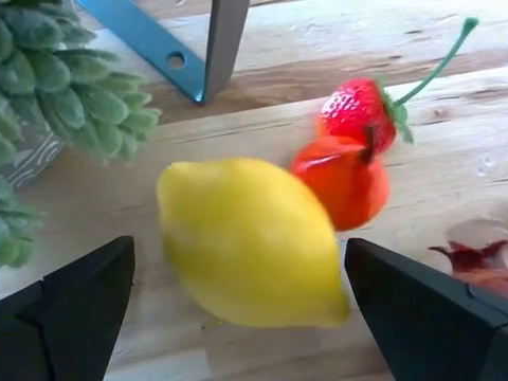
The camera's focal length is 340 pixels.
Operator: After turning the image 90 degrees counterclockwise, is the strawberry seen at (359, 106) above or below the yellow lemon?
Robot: Above.
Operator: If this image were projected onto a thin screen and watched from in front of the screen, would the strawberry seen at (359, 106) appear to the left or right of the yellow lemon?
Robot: Right.
